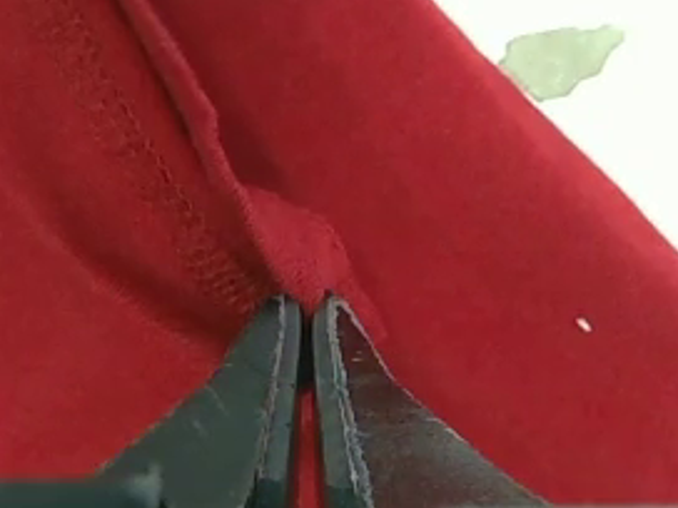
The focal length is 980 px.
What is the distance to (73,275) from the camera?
0.578ft

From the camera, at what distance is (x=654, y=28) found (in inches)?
7.31

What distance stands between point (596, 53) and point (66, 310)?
0.11 metres

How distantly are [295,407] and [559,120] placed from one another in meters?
0.11

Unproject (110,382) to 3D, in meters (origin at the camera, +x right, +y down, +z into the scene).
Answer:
(-0.042, 0.023, 0.179)

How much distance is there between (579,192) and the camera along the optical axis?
0.590ft

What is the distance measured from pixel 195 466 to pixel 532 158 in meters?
0.11

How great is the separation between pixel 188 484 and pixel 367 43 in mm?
109

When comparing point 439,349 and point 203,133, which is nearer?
point 203,133

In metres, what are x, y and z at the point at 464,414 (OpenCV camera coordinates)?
(0.024, 0.030, 0.189)

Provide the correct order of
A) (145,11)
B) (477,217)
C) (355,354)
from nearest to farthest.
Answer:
(355,354) < (145,11) < (477,217)

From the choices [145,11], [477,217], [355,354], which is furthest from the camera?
[477,217]

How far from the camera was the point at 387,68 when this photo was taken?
173 mm

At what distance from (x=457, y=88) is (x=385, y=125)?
0.01 m

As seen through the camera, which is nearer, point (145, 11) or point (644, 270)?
point (145, 11)

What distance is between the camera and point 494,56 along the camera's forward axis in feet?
0.61

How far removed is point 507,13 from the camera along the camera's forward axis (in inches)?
7.24

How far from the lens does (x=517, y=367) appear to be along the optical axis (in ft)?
0.61

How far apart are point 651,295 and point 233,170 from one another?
3.17 inches

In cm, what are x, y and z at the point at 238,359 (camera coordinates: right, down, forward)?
(-1.2, 1.2, 11.5)

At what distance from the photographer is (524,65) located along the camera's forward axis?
0.610 ft

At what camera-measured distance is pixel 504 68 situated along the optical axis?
0.19 meters

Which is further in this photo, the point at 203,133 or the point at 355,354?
the point at 203,133
